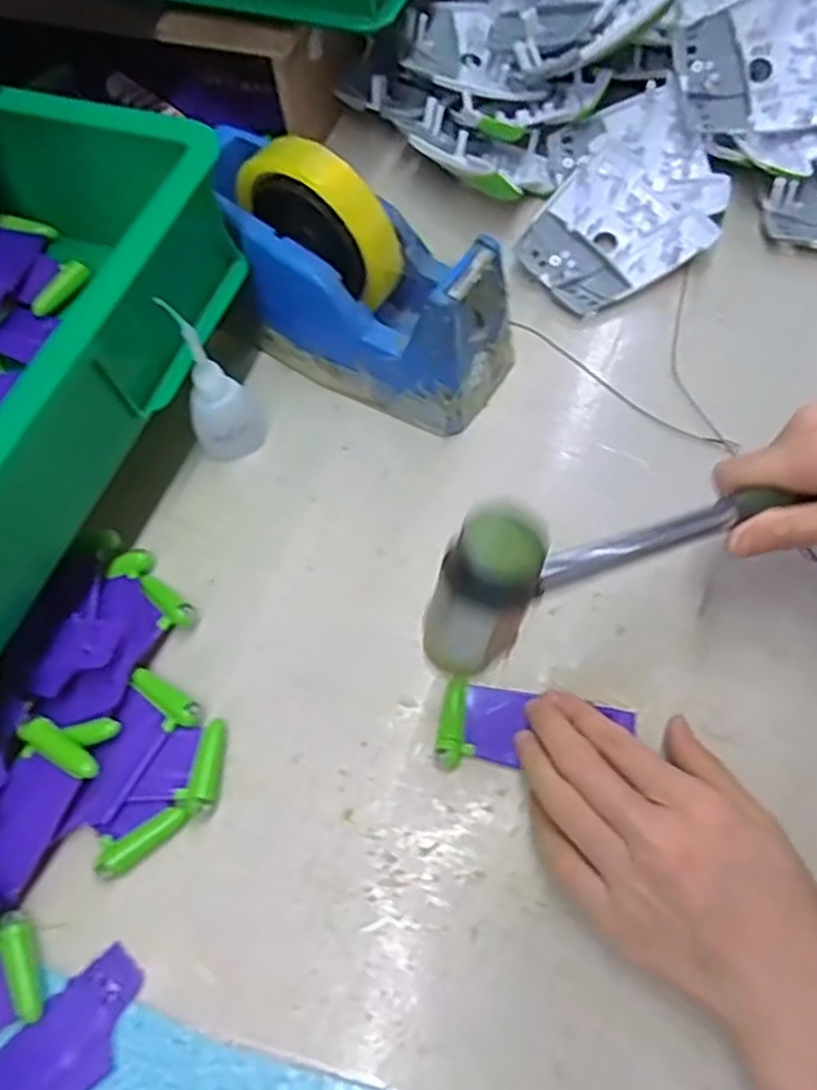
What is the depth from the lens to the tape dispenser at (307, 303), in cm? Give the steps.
Opposite edges: (228, 225), (514, 353)
True span across the view ≈ 17.7 cm
Span in pixels = √((514 - 228)² + (353 - 225)²) = 313 px
Focal length ≈ 760 px
Distance = focal length × true span / span in pixels = 760 × 17.7 / 313 = 43.0 cm
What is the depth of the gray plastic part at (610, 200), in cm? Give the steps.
Opposite edges: (518, 262), (705, 152)
True span across the view ≈ 14.2 cm
Span in pixels = √((705 - 518)² + (262 - 152)²) = 217 px
Distance = focal length × true span / span in pixels = 760 × 14.2 / 217 = 49.7 cm
